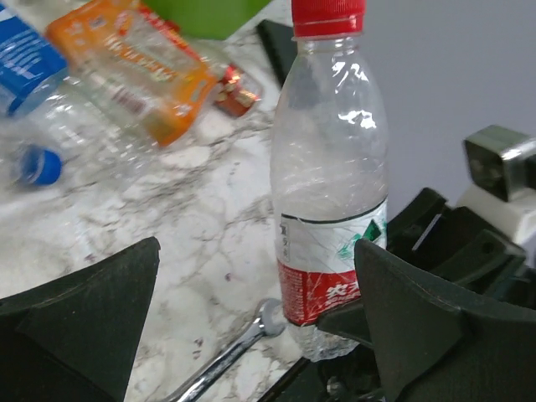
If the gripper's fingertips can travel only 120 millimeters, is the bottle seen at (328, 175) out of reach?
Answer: Nope
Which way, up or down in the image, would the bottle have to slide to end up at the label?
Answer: Down
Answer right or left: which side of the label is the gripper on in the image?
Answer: Left
